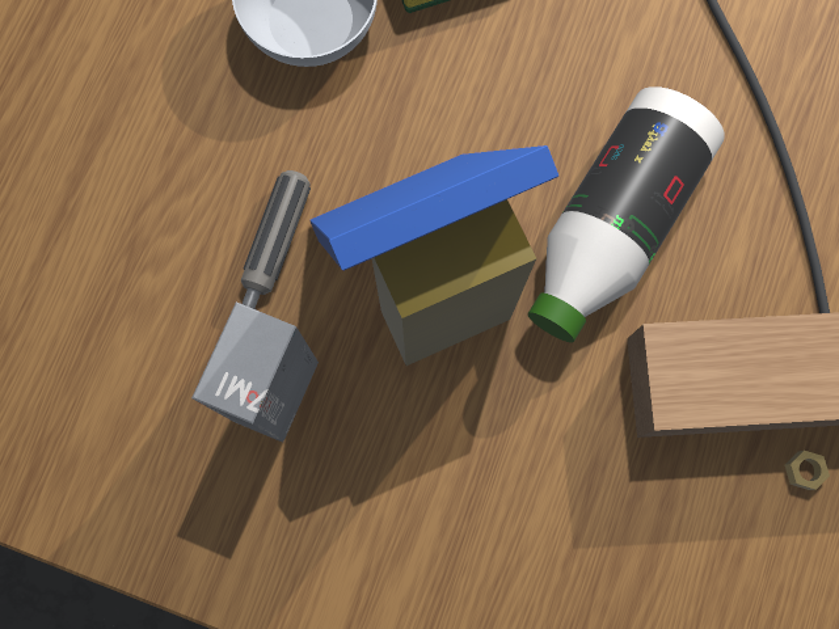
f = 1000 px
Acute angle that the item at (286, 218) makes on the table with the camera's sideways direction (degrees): 72
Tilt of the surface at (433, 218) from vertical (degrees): 68
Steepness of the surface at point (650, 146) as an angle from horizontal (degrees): 12
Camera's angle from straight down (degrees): 12
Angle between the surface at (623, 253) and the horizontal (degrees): 26
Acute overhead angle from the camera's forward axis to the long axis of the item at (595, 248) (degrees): 33
